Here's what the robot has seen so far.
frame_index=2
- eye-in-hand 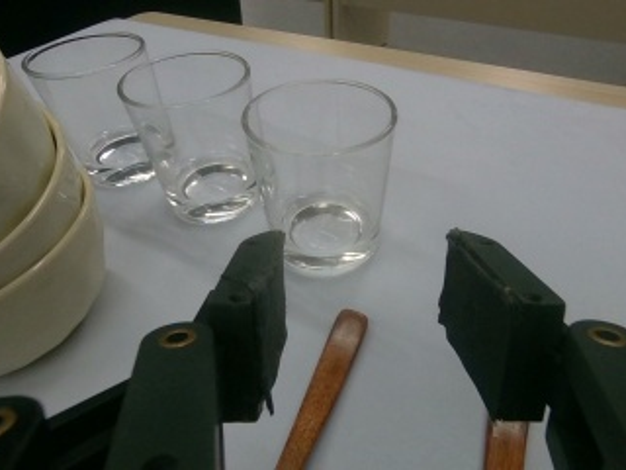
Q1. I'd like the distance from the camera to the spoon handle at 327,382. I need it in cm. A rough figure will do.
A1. around 19 cm

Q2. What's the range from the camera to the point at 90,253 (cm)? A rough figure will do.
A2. around 20 cm

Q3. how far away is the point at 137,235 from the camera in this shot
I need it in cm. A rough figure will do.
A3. around 27 cm

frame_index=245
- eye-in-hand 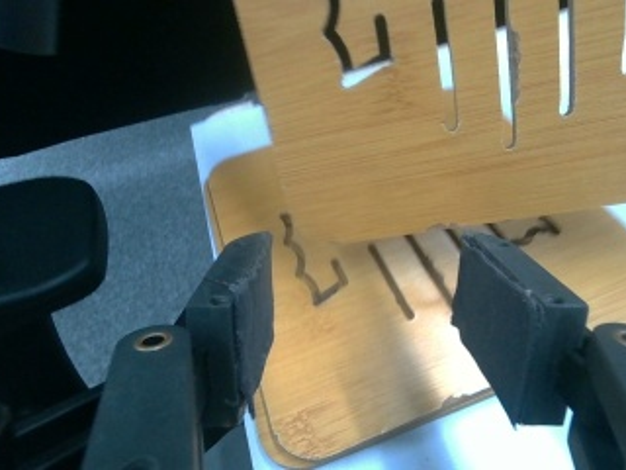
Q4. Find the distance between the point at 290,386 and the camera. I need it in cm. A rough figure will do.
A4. around 13 cm

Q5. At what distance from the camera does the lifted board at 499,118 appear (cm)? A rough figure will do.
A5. around 11 cm

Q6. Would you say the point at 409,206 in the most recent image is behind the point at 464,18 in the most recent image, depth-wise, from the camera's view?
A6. yep

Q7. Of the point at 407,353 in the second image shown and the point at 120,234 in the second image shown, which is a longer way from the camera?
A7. the point at 120,234 in the second image shown

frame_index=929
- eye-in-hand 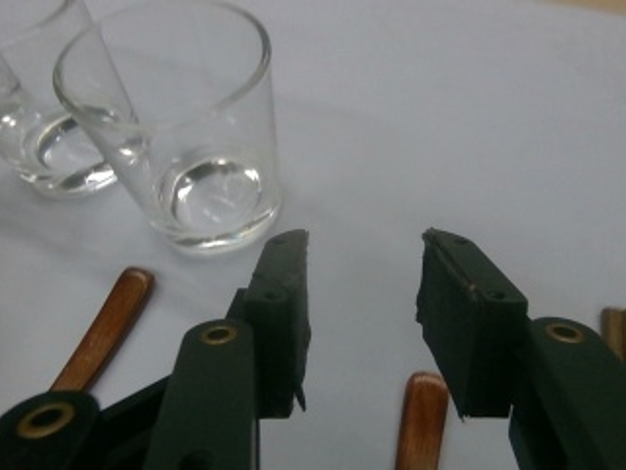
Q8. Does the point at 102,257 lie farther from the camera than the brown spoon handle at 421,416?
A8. yep

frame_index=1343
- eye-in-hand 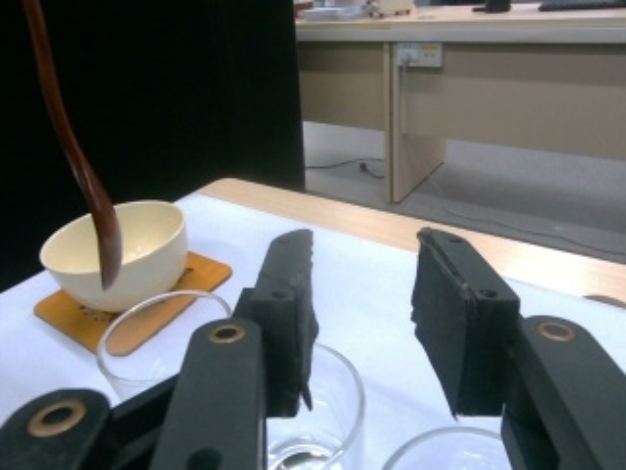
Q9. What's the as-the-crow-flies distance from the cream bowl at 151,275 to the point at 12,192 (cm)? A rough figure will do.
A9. around 69 cm

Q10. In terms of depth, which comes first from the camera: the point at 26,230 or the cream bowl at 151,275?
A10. the cream bowl at 151,275

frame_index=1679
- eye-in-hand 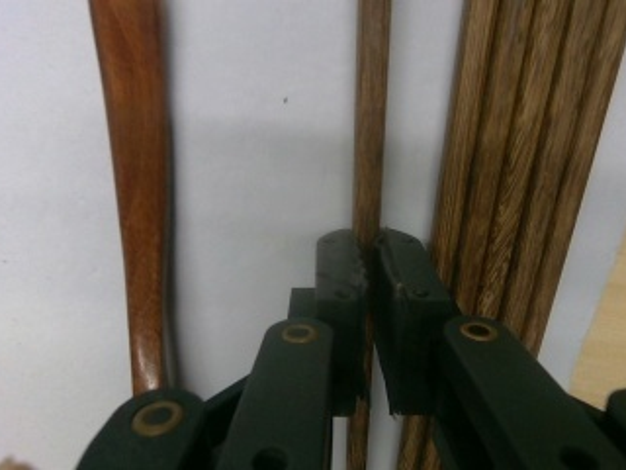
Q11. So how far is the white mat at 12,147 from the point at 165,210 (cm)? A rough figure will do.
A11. around 4 cm

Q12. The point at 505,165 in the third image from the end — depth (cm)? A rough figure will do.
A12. around 22 cm

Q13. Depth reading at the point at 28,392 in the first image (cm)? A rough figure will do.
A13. around 20 cm

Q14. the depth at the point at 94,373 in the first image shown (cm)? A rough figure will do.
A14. around 20 cm

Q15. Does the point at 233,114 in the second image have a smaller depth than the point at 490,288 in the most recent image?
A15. nope

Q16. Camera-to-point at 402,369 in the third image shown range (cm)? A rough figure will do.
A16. around 17 cm

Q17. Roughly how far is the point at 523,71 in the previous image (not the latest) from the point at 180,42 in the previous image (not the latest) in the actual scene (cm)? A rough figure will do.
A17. around 108 cm

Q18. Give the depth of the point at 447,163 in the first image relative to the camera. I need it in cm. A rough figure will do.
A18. around 31 cm

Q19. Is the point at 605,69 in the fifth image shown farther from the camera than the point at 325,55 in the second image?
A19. nope

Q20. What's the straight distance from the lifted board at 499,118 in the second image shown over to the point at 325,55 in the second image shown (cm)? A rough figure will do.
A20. around 5 cm

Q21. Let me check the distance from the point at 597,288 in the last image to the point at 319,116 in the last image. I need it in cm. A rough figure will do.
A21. around 8 cm

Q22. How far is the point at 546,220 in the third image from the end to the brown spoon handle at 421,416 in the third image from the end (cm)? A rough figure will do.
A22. around 12 cm

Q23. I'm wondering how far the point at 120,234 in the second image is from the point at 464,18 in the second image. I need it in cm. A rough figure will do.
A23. around 117 cm

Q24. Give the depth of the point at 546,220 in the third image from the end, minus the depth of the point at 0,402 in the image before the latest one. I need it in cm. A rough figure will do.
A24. -11 cm

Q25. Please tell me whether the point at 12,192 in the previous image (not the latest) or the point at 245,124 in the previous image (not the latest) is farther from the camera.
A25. the point at 245,124 in the previous image (not the latest)

